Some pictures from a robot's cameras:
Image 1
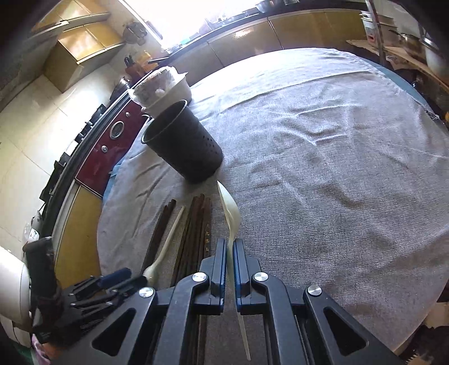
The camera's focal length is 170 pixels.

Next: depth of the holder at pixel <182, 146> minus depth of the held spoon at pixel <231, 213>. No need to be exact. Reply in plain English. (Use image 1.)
The holder at pixel <182, 146> is farther by 77 mm.
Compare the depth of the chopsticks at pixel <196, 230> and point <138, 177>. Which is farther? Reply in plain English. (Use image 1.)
Point <138, 177> is more distant.
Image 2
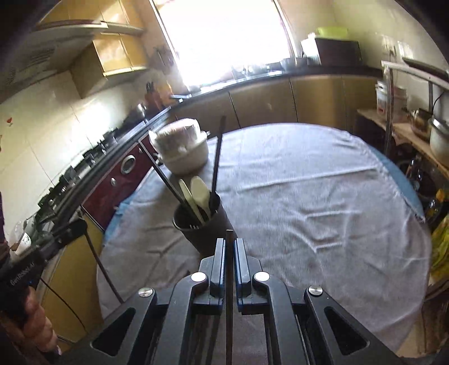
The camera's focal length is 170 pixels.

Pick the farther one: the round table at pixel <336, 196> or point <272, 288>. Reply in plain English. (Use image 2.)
I'd go with the round table at pixel <336, 196>.
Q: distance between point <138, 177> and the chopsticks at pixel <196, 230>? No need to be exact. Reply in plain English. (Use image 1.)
That's roughly 273 mm.
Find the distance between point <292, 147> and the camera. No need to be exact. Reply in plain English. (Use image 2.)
It's about 488 mm away.
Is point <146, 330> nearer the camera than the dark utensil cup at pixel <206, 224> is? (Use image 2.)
Yep
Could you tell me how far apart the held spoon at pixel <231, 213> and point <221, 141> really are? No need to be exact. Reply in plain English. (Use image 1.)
Best guess: 194 mm.
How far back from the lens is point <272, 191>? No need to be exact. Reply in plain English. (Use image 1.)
Close to 192 mm.
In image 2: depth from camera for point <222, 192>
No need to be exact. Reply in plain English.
I'd say 431 mm.
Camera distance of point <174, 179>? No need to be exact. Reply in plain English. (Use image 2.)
About 566 mm from the camera.
